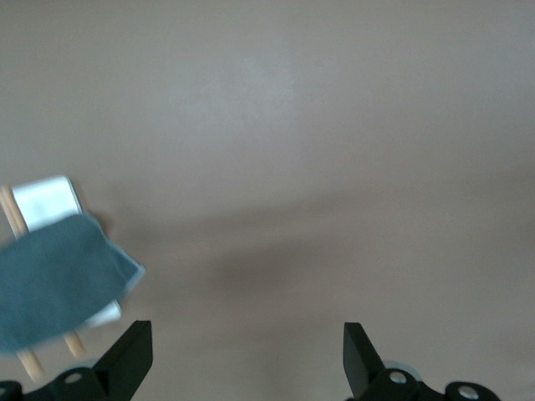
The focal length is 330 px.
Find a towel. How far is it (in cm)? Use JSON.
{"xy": [62, 271], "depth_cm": 43.4}
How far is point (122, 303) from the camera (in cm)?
53.4
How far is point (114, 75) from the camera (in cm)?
46.4
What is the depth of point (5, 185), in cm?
48.4
